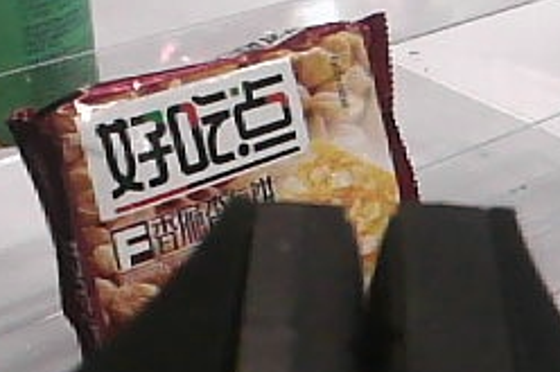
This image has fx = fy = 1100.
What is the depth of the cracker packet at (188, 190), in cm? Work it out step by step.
Actual size ~ 13.3 cm
Opposite edges: (49, 230), (399, 131)
Apparent size = sqrt((399 - 49)**2 + (230 - 131)**2) = 364 px
Depth = focal length * actual size / apparent size = 1100 * 13.3 / 364 = 40.2 cm
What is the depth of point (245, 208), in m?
0.110
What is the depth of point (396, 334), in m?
0.087
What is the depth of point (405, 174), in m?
0.420
